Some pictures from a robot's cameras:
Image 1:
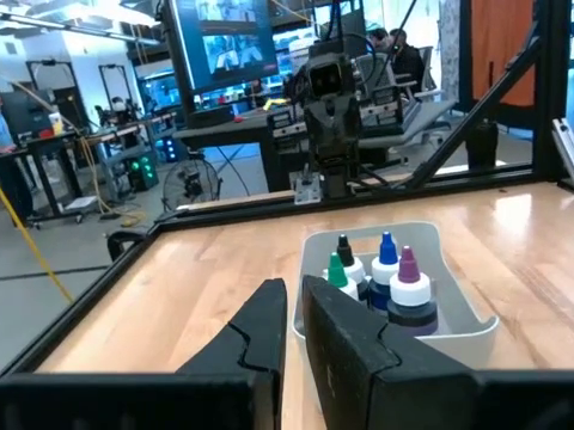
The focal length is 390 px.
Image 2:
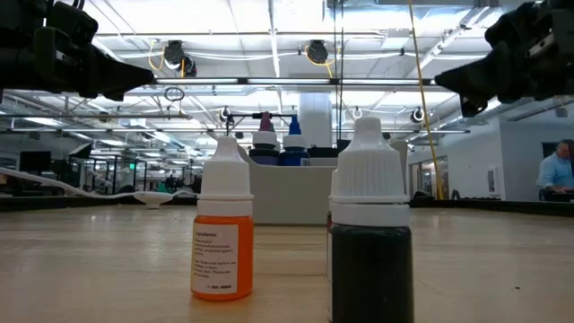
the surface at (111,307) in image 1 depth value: 20.9 in
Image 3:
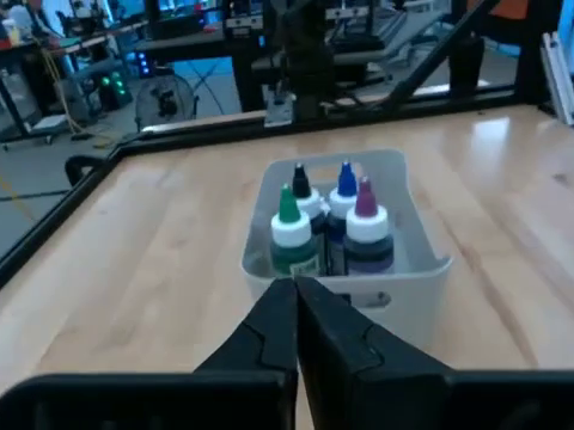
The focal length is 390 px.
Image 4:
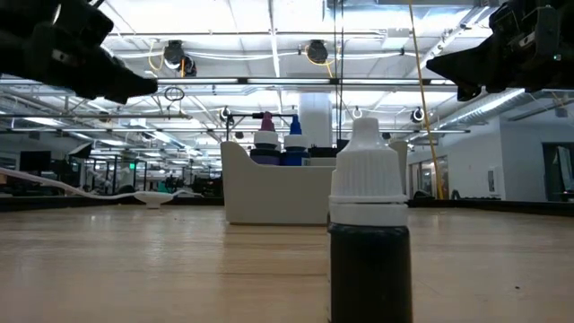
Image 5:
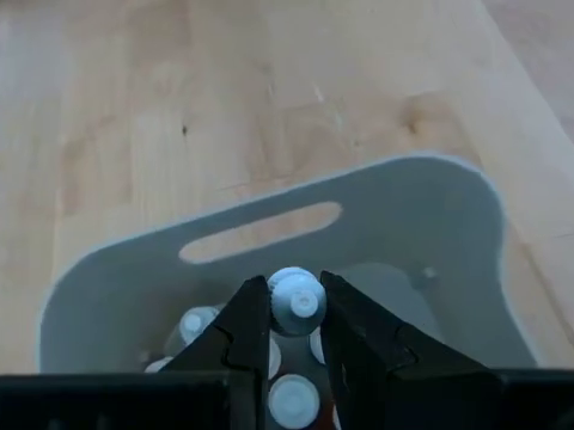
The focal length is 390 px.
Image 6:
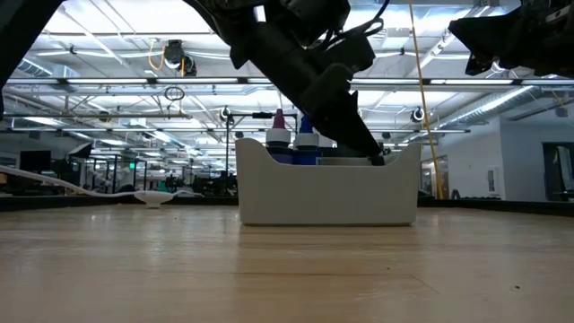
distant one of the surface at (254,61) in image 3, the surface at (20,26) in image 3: The surface at (20,26) in image 3
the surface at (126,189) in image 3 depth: 24.1 in
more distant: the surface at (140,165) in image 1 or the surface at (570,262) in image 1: The surface at (140,165) in image 1
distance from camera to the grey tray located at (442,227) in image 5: 5.4 in
